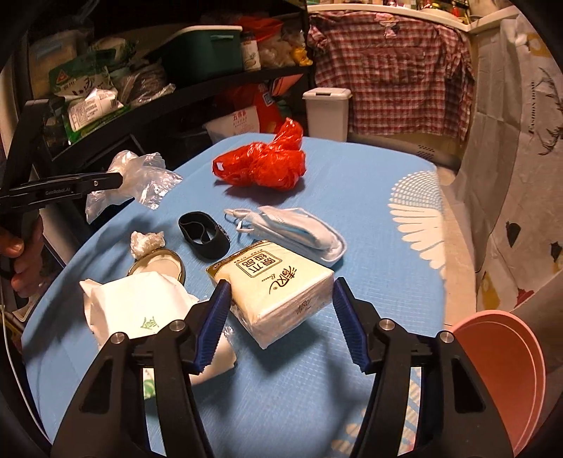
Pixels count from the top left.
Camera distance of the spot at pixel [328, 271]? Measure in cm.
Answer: 11.4 cm
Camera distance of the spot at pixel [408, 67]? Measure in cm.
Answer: 64.2 cm
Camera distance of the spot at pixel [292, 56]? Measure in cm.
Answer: 81.1 cm
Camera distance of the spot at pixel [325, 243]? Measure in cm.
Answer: 17.6 cm
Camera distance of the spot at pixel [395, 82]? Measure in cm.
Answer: 72.7 cm
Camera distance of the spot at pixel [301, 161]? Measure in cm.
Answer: 26.0 cm
